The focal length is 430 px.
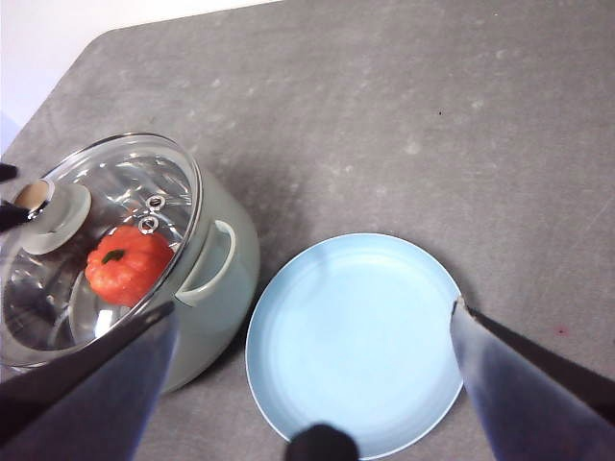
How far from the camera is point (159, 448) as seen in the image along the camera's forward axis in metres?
0.407

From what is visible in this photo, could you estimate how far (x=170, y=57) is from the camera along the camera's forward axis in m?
0.795

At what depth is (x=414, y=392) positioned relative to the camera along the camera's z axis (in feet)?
1.159

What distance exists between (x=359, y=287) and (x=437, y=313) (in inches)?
3.06

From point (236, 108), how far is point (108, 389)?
0.595 m

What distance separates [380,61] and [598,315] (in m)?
0.406

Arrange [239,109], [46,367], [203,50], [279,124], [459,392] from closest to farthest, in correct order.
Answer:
1. [46,367]
2. [459,392]
3. [279,124]
4. [239,109]
5. [203,50]

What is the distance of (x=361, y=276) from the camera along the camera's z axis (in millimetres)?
425

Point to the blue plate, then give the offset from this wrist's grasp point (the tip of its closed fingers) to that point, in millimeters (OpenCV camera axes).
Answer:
(356, 341), offset (37, 76, 260)

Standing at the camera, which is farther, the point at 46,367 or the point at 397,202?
the point at 397,202

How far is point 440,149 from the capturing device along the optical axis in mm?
475

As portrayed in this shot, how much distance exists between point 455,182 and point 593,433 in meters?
0.392

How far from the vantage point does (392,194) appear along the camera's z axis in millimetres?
467

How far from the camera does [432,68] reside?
1.783 feet

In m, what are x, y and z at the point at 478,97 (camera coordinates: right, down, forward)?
(0.185, -0.150, 0.494)

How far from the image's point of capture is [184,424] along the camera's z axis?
0.411m

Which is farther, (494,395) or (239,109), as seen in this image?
(239,109)

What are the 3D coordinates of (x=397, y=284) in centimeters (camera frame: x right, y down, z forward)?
(7.7, 5.2, 40.6)
